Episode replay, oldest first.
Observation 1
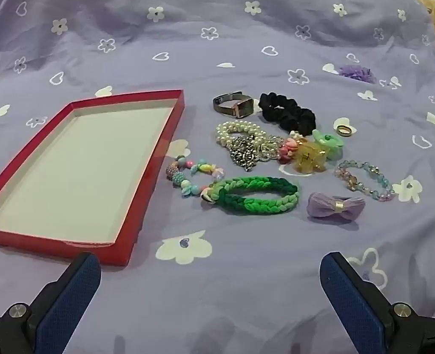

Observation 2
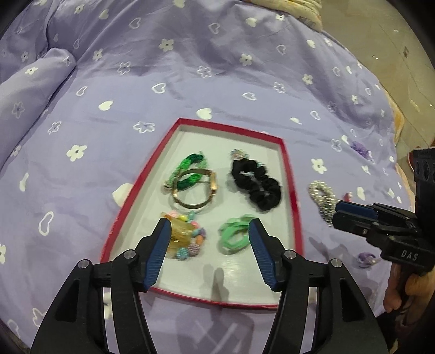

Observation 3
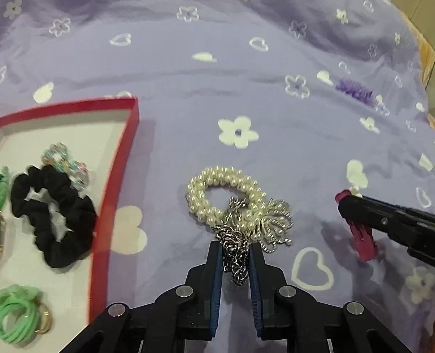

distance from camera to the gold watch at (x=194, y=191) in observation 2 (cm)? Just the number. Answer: 23.3
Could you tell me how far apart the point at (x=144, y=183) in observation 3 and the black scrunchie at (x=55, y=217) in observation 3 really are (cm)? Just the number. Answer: 7.9
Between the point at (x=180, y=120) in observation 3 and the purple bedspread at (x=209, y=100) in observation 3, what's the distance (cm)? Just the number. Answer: 4.7
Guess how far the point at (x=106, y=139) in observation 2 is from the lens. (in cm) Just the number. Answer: 26.2
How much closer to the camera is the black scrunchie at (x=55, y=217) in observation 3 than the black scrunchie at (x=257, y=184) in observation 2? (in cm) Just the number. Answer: 9.3
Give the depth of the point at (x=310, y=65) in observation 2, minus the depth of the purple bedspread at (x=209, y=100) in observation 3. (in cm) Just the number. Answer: 17.0
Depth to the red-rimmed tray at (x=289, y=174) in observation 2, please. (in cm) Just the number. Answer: 24.4
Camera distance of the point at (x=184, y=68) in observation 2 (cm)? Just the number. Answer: 38.6
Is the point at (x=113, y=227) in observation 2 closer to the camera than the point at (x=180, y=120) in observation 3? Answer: Yes
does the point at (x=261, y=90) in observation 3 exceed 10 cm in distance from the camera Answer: Yes
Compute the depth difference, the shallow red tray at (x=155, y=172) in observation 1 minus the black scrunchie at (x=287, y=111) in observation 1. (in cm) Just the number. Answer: -8.3
